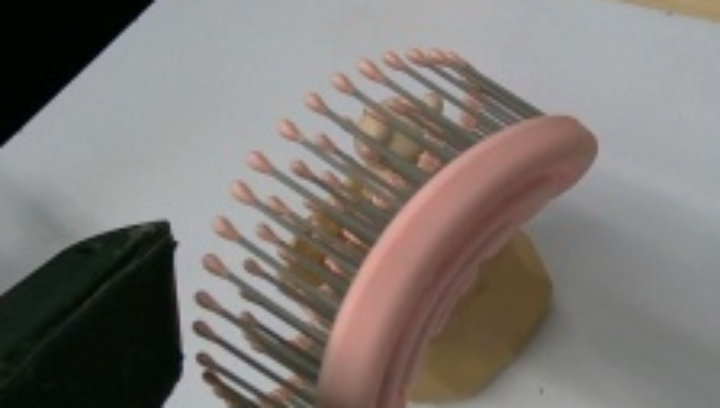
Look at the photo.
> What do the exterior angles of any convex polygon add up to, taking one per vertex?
They always add up to 360 degrees.
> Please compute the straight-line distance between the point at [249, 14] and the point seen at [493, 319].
0.348 metres
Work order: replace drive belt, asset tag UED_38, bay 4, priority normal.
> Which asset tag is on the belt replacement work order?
UED_38
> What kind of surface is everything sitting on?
It's a plain, smooth, whitish surface.
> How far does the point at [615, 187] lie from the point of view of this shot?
0.303 metres
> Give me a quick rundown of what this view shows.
A pink hairbrush with rows of grey, ball-tipped bristles fills the middle of the view, partly covering a tan object behind it. A dark, angular gripper finger comes in from the lower left. Everything is over a pale, plain surface, with a black area in the top left corner.
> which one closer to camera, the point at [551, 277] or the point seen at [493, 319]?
the point seen at [493, 319]
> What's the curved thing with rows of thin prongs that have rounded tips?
A hairbrush
